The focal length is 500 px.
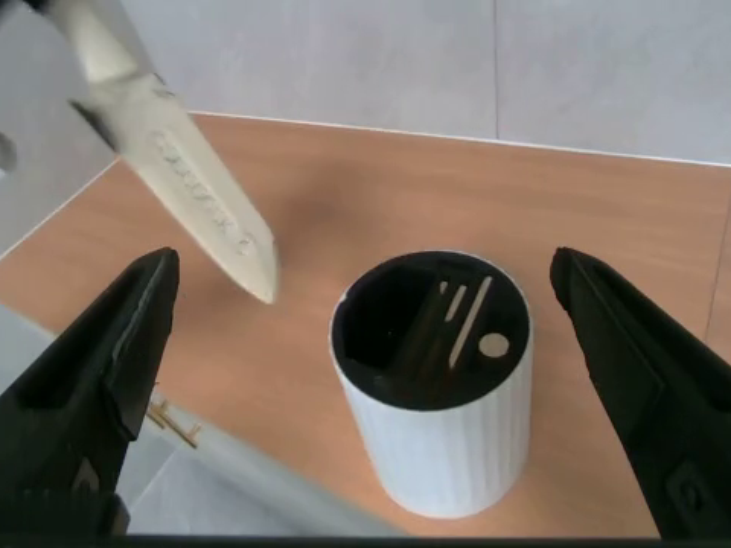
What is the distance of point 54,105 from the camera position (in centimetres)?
91.4

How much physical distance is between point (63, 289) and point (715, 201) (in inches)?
39.59

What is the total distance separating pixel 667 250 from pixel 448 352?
1.381 ft

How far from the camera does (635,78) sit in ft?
2.139

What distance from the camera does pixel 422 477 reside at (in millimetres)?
394

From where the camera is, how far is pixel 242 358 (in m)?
0.646

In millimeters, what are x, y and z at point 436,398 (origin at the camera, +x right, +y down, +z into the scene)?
(46, 83, 334)

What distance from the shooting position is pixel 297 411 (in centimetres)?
57.0

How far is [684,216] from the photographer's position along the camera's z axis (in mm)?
656

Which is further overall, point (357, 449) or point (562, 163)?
point (562, 163)

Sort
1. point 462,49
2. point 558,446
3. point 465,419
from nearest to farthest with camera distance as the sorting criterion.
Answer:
1. point 465,419
2. point 558,446
3. point 462,49

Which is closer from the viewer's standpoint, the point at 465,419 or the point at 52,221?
the point at 465,419

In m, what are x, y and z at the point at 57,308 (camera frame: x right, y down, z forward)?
(-0.535, 0.060, 0.817)

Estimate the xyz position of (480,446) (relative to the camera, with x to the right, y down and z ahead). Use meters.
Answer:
(0.080, 0.122, 0.354)

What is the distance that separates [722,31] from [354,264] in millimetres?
512

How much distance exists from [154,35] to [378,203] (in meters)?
0.659

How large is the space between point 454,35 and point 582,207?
1.007 feet

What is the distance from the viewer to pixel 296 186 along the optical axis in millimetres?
898

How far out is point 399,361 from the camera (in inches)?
14.18

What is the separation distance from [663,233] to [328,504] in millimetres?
524

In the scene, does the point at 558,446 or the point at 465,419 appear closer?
the point at 465,419

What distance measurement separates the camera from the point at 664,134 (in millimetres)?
687

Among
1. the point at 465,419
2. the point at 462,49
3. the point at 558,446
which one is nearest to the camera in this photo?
the point at 465,419
